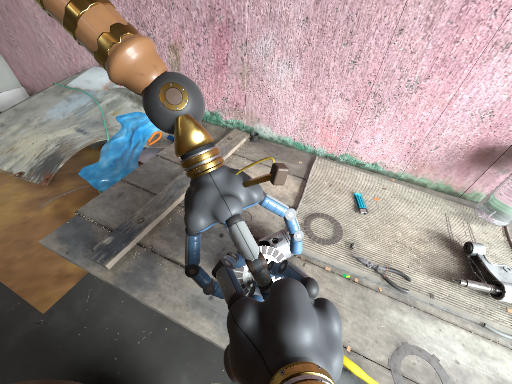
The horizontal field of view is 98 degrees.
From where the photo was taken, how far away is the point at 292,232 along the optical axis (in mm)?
380

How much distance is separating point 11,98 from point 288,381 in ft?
7.208

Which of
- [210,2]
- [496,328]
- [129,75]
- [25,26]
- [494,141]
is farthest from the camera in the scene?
[25,26]

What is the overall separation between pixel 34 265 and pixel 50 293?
0.138 metres

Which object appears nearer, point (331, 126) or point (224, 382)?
point (224, 382)

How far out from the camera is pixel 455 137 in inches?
24.49

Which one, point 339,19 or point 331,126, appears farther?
point 331,126

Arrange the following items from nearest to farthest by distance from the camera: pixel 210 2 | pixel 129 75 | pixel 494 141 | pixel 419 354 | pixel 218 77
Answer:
pixel 129 75, pixel 419 354, pixel 494 141, pixel 210 2, pixel 218 77

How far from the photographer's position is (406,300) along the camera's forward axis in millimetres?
477

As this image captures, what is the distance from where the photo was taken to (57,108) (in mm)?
1094

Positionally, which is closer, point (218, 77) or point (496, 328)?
point (496, 328)

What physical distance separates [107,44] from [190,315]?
1.476 feet

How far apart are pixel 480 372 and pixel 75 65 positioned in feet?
5.829

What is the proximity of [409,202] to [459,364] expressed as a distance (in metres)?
0.411

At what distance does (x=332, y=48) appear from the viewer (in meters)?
0.617

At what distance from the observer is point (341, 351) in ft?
0.698

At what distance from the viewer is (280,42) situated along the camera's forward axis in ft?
2.176

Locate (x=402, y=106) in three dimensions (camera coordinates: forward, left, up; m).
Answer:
(0.630, -0.414, 0.242)

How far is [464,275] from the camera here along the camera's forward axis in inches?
20.49

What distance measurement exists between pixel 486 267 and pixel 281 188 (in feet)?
1.700

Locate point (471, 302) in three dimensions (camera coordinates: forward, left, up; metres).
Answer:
(0.478, -0.462, -0.237)

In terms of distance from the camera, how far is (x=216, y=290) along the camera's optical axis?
0.350 metres

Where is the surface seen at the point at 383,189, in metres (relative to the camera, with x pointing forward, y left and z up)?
(0.720, -0.412, 0.008)
